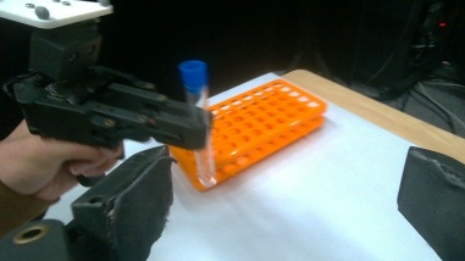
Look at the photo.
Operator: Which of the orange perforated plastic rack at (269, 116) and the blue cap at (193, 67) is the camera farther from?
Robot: The orange perforated plastic rack
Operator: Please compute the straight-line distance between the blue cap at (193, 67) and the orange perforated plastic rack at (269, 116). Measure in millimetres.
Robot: 238 mm
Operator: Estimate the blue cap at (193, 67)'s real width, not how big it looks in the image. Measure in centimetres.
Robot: 1.8 cm
